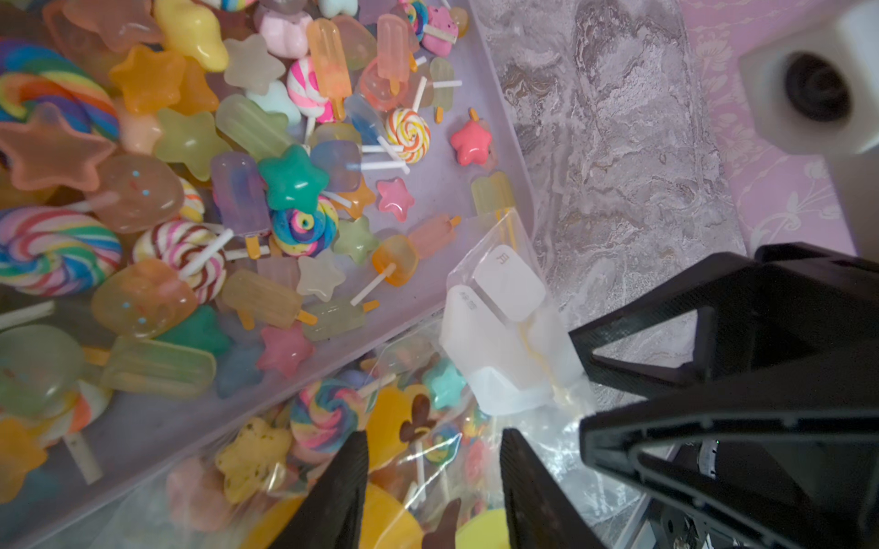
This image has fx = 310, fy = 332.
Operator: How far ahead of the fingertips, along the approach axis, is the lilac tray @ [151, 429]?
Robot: 0.9 centimetres
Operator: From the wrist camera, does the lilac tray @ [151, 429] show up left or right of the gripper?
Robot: left
